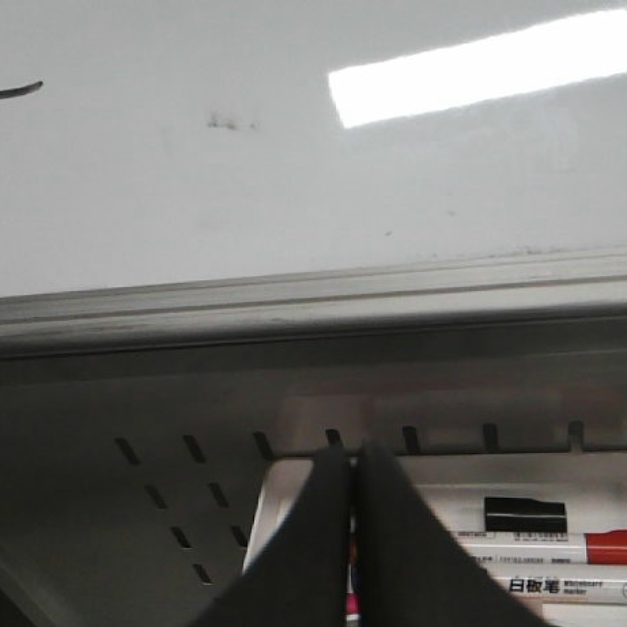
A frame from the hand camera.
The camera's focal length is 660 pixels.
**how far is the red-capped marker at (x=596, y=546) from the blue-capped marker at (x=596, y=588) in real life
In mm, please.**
19 mm

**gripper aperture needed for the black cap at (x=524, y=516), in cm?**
1.5 cm

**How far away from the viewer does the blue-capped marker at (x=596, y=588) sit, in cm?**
29.2 cm

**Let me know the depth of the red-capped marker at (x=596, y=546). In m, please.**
0.304 m

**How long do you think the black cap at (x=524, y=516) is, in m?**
0.037 m

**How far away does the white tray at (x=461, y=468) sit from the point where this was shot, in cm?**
34.4 cm

